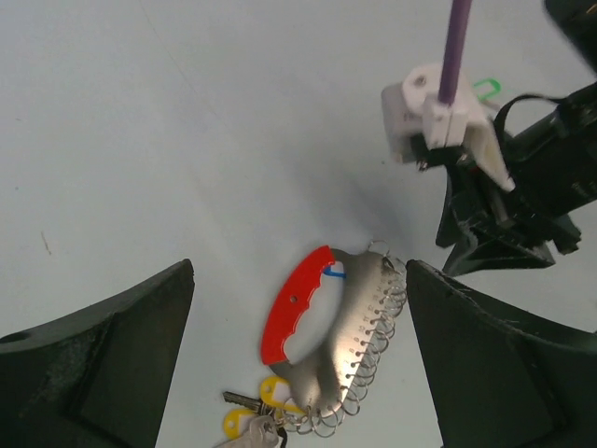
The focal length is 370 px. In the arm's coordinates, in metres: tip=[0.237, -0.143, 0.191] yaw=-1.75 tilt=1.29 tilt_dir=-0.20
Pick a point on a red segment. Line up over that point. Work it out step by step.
Red segment: at (293, 299)
Going straight down, the gripper lands at: (281, 329)
Gap right in the picture ≈ 0.010 m
Gap up in the picture ≈ 0.027 m
Picture right, in the arm's axes = (cos(yaw), sin(yaw)) = (cos(-1.75), sin(-1.75)) = (-0.178, -0.984)
Picture up, in the arm's axes = (-sin(yaw), cos(yaw)) = (0.984, -0.178)
Move = gap right × picture right + gap up × picture up = 0.010 × (-0.178, -0.984) + 0.027 × (0.984, -0.178) = (0.025, -0.015) m
New position = tip + move = (0.237, -0.143) + (0.025, -0.015) = (0.262, -0.158) m
Distance to move = √(0.025² + (-0.015)²) = 0.029 m
Lined up before the move (within 0.02 m)? 0.029 ≥ 0.02, so no
